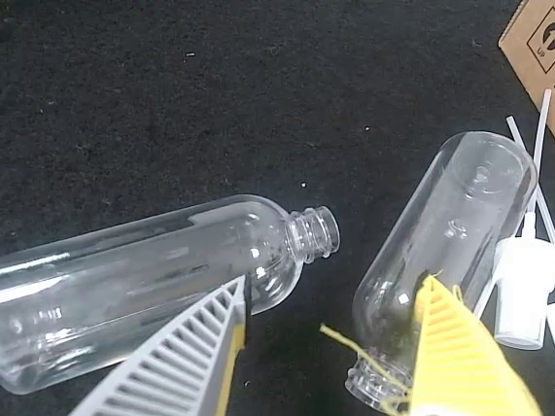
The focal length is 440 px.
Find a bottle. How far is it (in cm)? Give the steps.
Position in the image: (468, 204)
Edge pixels: (395, 225), (487, 280)
Size in the image = √((487 − 395)² + (280 − 225)²) = 107 px
Real size ≈ 3.8 cm
Depth = focal length × real size ÷ size in the image = 440 × 3.8 ÷ 107 = 15.6 cm
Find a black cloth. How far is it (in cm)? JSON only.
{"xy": [143, 107], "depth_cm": 21.5}
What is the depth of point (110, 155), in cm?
19.9
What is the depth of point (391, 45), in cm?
25.6
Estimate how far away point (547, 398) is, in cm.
16.9
